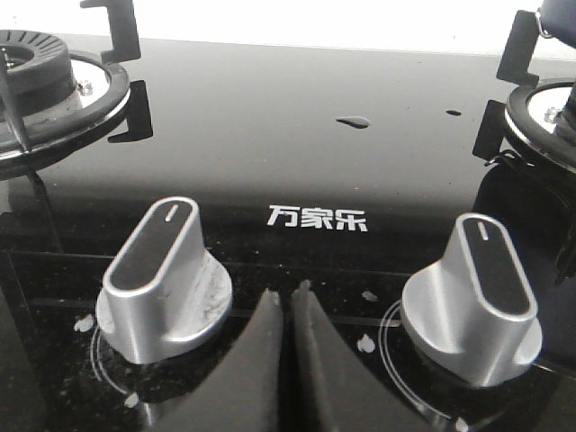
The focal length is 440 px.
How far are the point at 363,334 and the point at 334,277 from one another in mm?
28

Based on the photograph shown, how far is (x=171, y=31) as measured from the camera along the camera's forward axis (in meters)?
0.510

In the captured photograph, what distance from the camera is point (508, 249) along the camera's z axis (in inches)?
5.12

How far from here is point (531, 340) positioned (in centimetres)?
12.6

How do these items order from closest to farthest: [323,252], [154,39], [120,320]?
[120,320], [323,252], [154,39]

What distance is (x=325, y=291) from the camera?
16.8cm

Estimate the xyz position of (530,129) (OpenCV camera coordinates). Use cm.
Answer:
(15.1, -4.2, 27.7)

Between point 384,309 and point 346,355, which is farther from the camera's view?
point 384,309

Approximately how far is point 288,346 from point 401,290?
0.091 meters

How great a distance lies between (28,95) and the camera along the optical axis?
0.846 ft

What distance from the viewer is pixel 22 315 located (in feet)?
0.506

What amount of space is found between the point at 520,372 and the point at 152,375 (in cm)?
10.7

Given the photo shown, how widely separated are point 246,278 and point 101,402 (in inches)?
2.50

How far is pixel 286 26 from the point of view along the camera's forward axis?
1.675ft

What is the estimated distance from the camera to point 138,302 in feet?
0.375

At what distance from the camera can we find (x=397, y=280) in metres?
0.174

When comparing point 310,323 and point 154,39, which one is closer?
point 310,323

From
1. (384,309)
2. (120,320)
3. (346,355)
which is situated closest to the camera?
(346,355)

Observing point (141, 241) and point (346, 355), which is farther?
point (141, 241)

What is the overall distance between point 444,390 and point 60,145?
22.6 cm

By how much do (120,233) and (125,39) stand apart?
19.9 centimetres

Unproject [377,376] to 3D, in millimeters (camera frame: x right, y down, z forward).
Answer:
(28, 57, 139)

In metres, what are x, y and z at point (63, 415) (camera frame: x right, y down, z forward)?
(-0.064, 0.062, 0.126)
